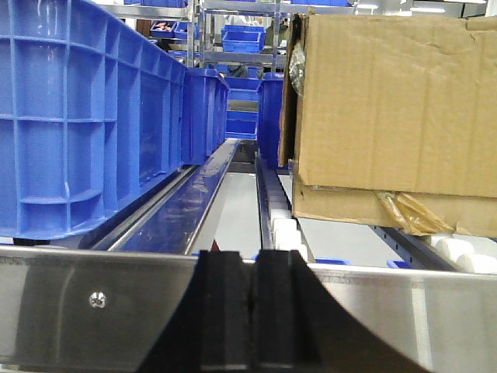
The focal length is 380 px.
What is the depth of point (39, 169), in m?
0.261
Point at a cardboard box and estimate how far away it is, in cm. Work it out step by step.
Position in the image: (389, 132)
Opposite edges: (387, 226), (391, 17)
Apparent span = sqrt((391 - 387)^2 + (226 - 17)^2) = 209 px
Actual span ≈ 19.0 cm
Distance = focal length * actual span / apparent span = 380 * 19.0 / 209 = 34.5 cm
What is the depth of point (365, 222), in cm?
36.9
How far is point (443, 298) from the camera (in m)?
0.207
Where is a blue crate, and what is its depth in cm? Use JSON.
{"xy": [90, 120], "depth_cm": 28.0}
